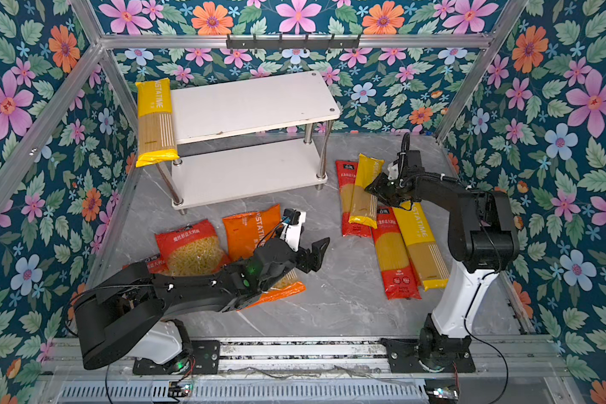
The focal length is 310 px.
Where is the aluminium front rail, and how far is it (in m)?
(337, 356), 0.767 m
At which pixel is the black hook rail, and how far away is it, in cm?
(255, 44), 93.3 cm
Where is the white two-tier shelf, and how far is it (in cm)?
(270, 133), 126.7 cm
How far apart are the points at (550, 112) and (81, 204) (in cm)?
128.8
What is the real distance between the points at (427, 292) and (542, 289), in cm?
28.9
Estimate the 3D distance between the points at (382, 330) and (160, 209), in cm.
74.9
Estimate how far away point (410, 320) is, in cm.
81.7
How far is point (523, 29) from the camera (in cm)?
85.5
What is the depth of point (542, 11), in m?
0.799
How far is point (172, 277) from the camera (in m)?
0.510
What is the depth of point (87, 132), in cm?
93.7
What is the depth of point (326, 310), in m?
0.831
